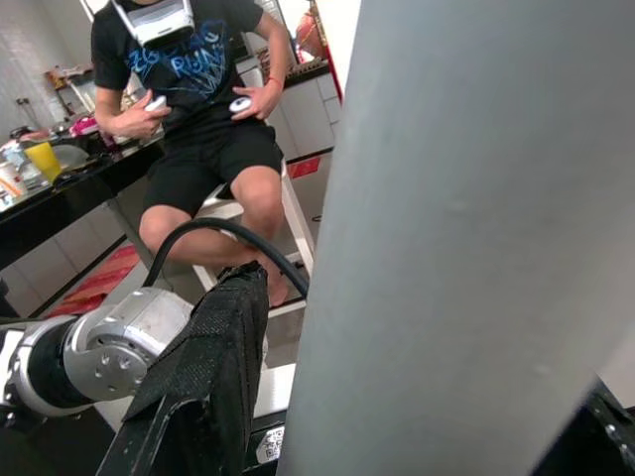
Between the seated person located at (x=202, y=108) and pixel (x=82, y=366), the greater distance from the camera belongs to the seated person located at (x=202, y=108).
